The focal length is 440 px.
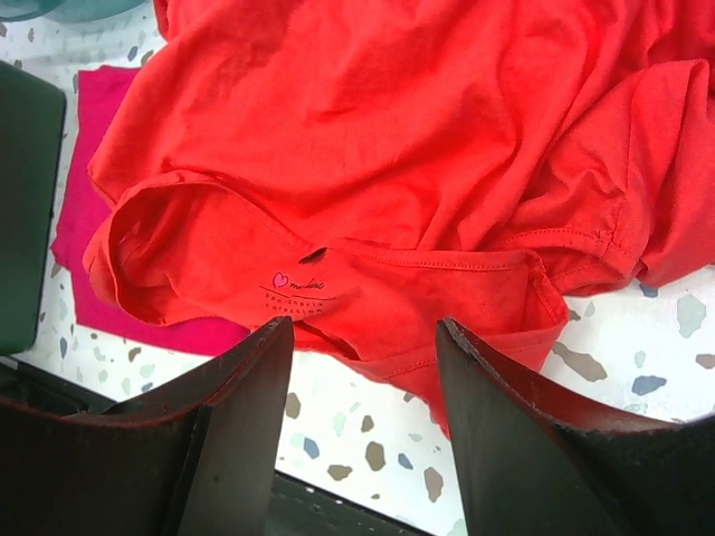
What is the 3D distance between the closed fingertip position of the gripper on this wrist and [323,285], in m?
0.117

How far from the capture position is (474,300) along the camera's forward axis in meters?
0.233

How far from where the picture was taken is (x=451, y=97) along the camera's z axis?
0.787 ft

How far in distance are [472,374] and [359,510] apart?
23.4cm

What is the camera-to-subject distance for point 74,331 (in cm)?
43.6

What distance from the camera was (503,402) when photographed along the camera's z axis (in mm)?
79

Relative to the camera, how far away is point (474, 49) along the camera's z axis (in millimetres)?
232

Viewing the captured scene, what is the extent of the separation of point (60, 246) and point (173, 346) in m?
0.180

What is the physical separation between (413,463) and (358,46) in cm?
25.7

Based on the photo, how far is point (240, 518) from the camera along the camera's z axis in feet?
0.296

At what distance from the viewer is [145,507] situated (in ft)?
0.189

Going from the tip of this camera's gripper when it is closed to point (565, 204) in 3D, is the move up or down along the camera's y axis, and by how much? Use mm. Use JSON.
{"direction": "up", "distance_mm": 52}

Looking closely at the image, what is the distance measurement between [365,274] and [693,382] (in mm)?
175

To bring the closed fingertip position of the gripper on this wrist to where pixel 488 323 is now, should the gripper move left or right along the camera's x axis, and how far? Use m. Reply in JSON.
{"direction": "right", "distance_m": 0.065}

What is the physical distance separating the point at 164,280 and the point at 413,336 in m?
0.215

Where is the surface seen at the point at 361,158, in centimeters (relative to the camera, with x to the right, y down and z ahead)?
(-0.3, -7.4, 27.9)

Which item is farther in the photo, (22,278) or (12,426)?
(22,278)

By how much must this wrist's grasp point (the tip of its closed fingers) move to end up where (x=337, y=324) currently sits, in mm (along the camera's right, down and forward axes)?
(-16, 12, 115)

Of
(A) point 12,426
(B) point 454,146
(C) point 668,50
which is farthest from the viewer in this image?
(B) point 454,146

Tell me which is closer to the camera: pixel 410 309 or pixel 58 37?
pixel 410 309

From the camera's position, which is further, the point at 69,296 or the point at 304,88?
the point at 69,296

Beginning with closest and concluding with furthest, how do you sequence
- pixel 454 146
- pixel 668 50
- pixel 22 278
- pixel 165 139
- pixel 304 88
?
pixel 668 50 < pixel 454 146 < pixel 304 88 < pixel 165 139 < pixel 22 278

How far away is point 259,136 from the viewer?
1.000 ft

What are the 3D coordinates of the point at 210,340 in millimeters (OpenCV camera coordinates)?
(-121, 50, 339)

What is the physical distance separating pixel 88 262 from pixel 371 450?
0.257 metres

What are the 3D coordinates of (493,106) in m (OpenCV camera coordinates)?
(0.067, -0.090, 0.233)

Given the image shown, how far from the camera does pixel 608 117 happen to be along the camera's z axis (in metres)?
0.204
